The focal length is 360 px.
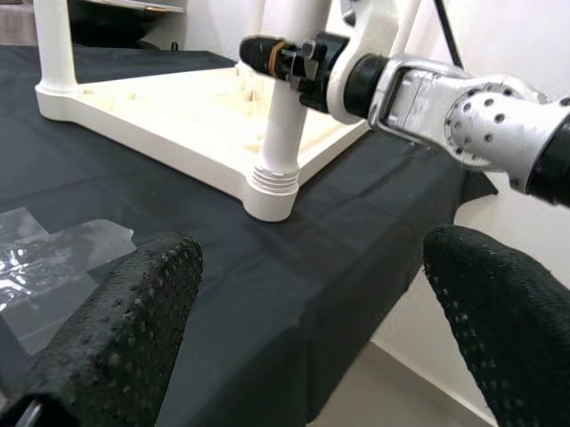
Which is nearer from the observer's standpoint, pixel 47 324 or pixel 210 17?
pixel 47 324

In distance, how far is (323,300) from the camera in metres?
0.288

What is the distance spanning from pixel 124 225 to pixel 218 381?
16.9 centimetres

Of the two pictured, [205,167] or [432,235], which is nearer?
[432,235]

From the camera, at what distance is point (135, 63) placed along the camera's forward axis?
2.458 feet

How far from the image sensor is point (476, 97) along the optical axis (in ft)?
0.726

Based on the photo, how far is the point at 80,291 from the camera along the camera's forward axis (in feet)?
0.806

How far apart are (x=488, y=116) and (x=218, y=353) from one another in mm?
220

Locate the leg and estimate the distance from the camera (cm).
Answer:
(283,133), 33.4 cm

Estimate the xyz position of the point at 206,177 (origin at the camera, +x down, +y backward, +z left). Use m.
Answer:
(-0.038, -0.398, 0.091)

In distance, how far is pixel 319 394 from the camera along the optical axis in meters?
0.280

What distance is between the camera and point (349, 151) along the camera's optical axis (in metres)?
0.581

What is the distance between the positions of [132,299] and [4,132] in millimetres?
453

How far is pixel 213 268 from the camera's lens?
0.292 meters

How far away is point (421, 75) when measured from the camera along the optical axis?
0.795ft

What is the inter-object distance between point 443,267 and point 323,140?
0.456m

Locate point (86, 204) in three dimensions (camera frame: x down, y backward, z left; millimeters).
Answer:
(-7, -327, 184)

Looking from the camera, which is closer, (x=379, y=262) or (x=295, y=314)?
(x=295, y=314)
